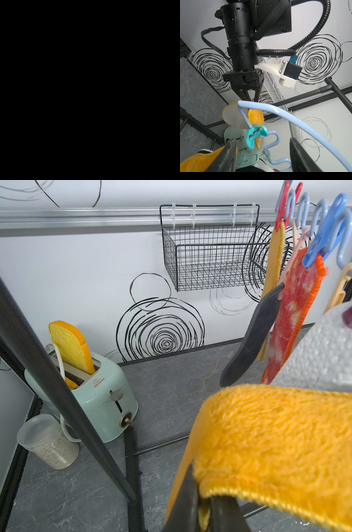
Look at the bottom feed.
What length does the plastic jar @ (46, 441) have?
13 cm

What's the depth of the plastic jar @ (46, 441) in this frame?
39 cm

